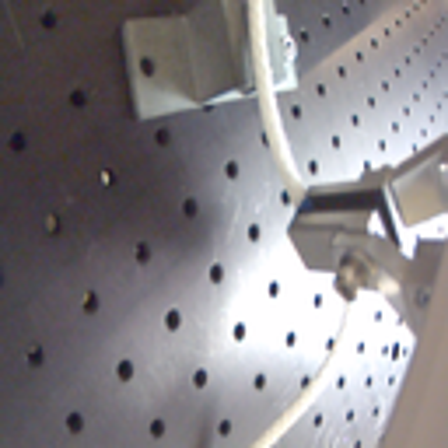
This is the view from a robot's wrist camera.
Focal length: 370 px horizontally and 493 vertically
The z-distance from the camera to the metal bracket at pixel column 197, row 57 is 14 cm.
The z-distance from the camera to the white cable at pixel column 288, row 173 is 13 cm.
